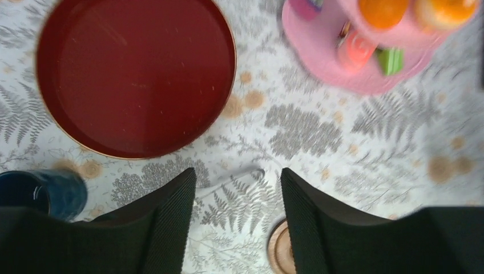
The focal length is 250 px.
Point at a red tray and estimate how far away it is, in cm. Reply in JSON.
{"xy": [136, 56], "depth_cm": 39.2}
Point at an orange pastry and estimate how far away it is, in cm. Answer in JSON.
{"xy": [382, 11], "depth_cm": 29.2}
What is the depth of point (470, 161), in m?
0.411
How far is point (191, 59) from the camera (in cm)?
39.5
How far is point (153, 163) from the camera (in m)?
0.387
